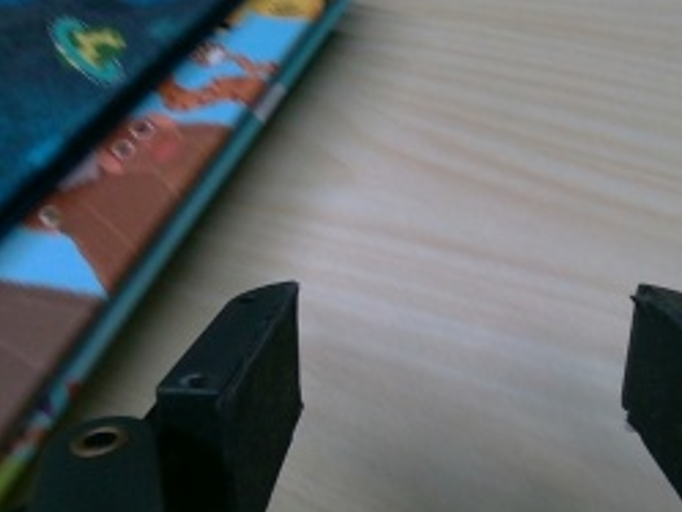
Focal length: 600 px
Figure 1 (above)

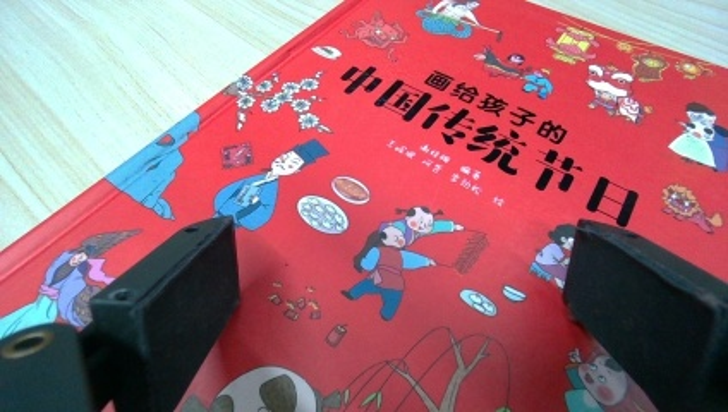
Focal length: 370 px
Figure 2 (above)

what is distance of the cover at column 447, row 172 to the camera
12.0 cm.
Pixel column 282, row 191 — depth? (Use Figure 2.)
11.6 cm.
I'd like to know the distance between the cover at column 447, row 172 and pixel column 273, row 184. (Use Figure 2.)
5.5 cm.
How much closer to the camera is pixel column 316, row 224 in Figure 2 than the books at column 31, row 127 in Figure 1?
3.6 cm.
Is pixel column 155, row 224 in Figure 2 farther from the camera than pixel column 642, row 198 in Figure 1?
No.
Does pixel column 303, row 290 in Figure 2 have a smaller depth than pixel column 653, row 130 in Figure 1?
Yes.
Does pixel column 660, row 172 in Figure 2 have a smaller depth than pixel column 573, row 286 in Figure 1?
Yes.
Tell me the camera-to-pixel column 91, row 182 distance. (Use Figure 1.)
14.0 cm.
